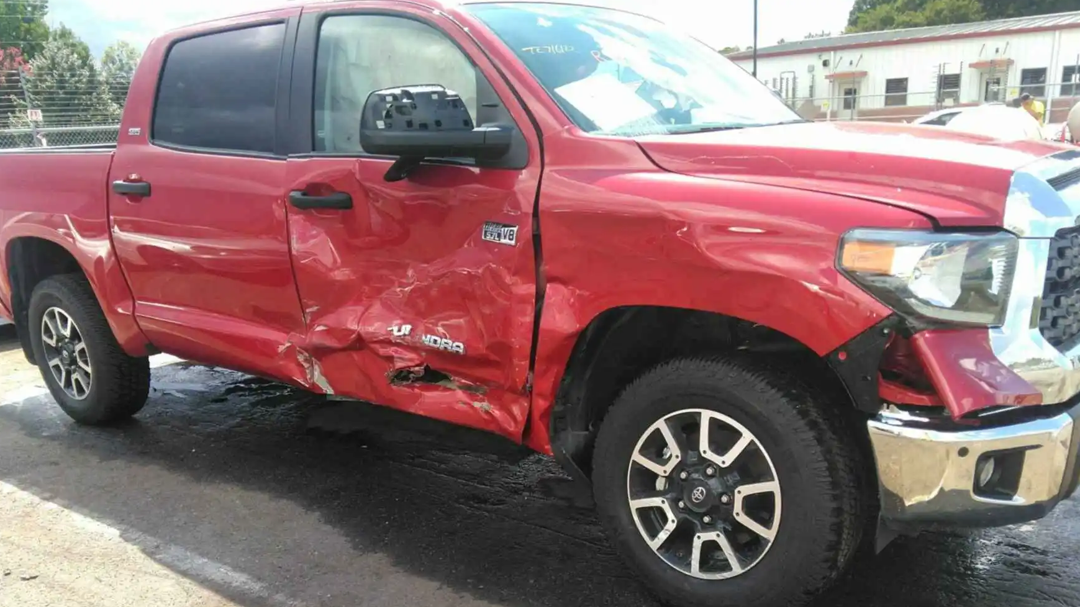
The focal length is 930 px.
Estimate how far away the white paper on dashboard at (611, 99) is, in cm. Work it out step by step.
Endpoints: (554, 90), (656, 113)
True span ≈ 35.0 cm
Span in the image = √((656 - 554)² + (113 - 90)²) = 105 px
Distance = focal length × true span / span in the image = 930 × 35.0 / 105 = 310.0 cm
